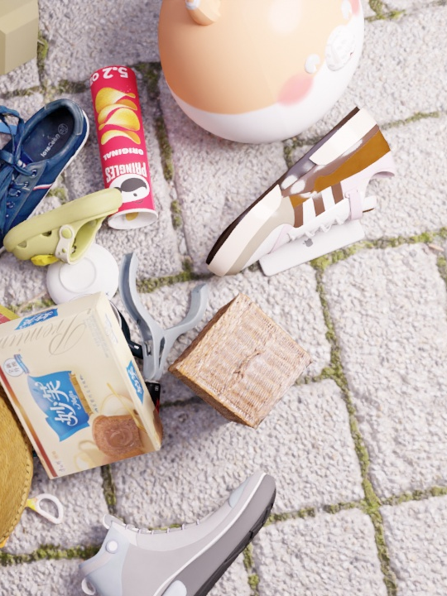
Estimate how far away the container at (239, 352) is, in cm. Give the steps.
Edge pixels: (275, 322), (206, 402)
Real size across the line of sight: about 12.9 cm
Apparent size = sqrt((275 - 206)^2 + (402 - 322)^2) = 106 px
Focal length: about 760 px
Distance = focal length * real size / apparent size = 760 * 12.9 / 106 = 92.5 cm
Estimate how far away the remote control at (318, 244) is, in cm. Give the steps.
Edge pixels: (260, 267), (362, 226)
Real size across the line of sight: about 15.0 cm
Apparent size = sqrt((362 - 260)^2 + (267 - 226)^2) = 110 px
Distance = focal length * real size / apparent size = 760 * 15.0 / 110 = 103.6 cm
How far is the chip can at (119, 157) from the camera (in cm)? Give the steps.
Edge pixels: (112, 66), (133, 229)
Real size across the line of sight: about 23.1 cm
Apparent size = sqrt((133 - 112)^2 + (229 - 66)^2) = 164 px
Distance = focal length * real size / apparent size = 760 * 23.1 / 164 = 107.0 cm
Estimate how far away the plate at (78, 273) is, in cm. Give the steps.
Edge pixels: (45, 274), (119, 274)
Real size across the line of sight: about 10.3 cm
Apparent size = 119 - 45 = 74 px
Distance = focal length * real size / apparent size = 760 * 10.3 / 74 = 105.8 cm
